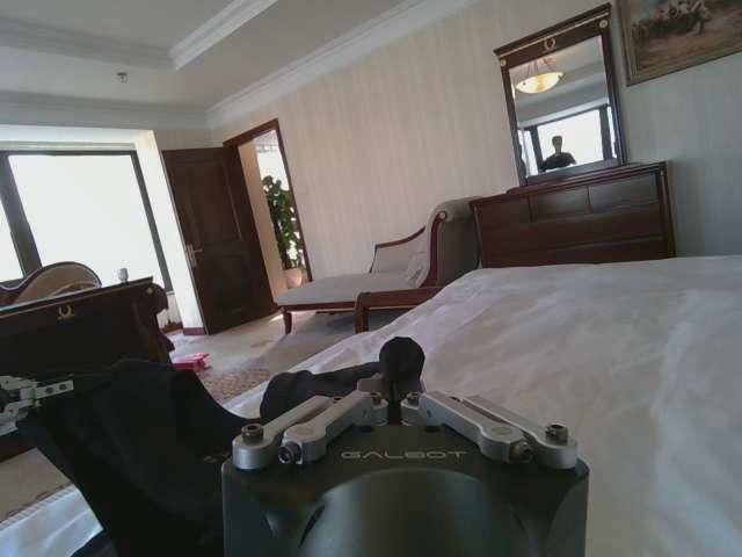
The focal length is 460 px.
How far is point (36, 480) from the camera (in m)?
2.19
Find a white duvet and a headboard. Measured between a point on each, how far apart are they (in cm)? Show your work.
White duvet: pixel (622, 351), depth ≈ 69.2 cm
Headboard: pixel (609, 215), depth ≈ 262.9 cm
Gap in the image plane ≈ 114.1 cm
Depth gap = 262.9 − 69.2 = 193.7 cm
Distance = √(gap in the image plane² + depth gap²) = √(114.1² + 193.7²) = 224.8 cm
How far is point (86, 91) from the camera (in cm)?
392.1
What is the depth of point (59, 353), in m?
2.83
